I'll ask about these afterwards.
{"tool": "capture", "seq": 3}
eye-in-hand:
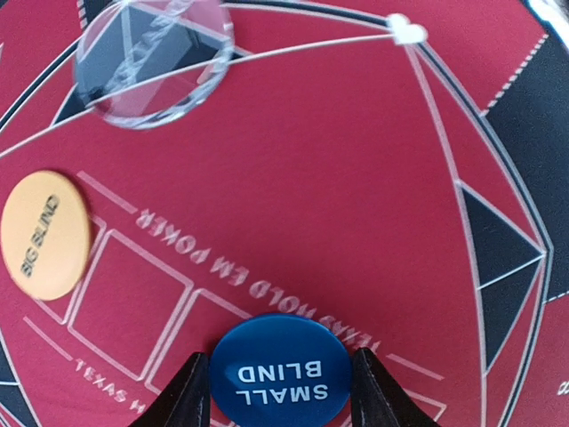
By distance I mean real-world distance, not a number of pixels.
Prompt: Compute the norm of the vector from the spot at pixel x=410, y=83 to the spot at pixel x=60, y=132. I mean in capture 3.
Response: around 13.4 cm

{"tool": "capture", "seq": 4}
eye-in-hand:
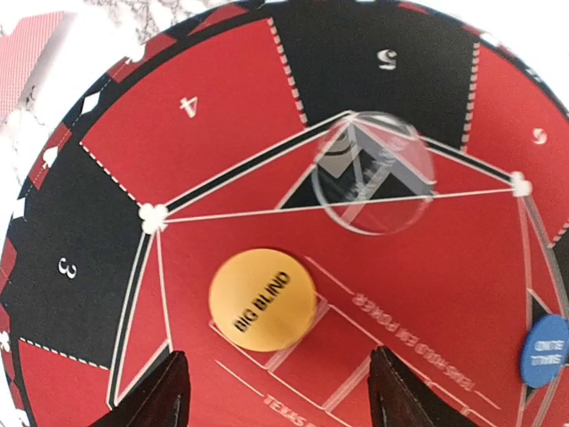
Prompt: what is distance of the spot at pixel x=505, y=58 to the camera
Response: around 15.5 cm

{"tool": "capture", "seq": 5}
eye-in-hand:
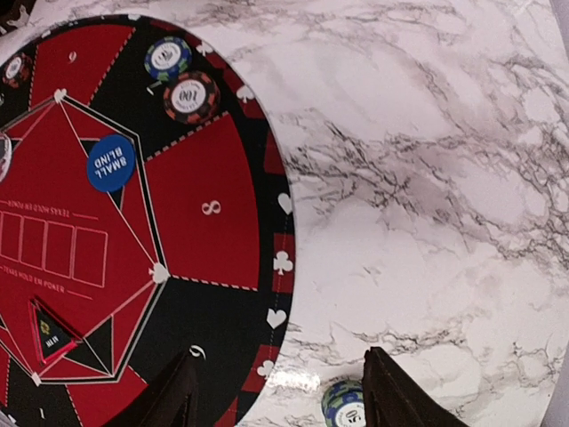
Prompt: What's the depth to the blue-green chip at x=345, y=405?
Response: around 18.3 cm

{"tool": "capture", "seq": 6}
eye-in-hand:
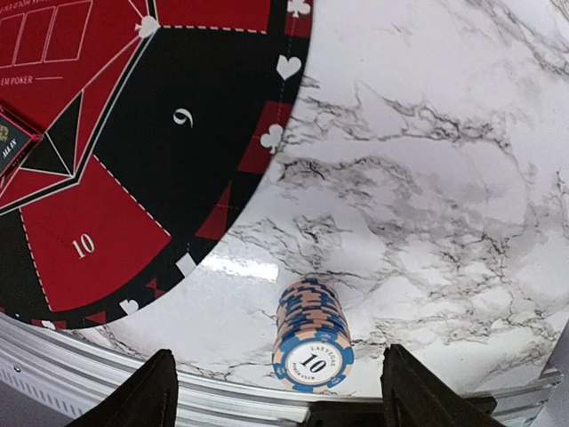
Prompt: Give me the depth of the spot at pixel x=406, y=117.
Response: around 16.9 cm

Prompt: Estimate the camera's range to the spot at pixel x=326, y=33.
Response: around 16.0 cm

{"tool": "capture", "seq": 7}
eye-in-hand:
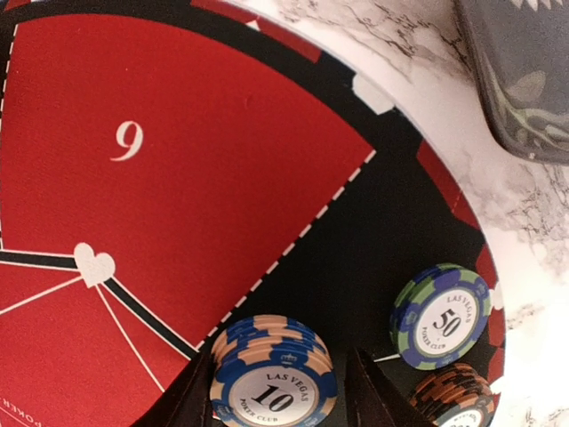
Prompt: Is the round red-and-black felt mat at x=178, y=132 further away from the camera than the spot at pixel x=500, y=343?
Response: no

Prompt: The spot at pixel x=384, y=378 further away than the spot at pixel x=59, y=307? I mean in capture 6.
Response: no

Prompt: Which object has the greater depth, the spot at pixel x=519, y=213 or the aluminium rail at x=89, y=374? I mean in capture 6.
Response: the aluminium rail at x=89, y=374

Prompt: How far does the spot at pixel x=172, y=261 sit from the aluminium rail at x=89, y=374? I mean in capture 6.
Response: around 15.4 cm

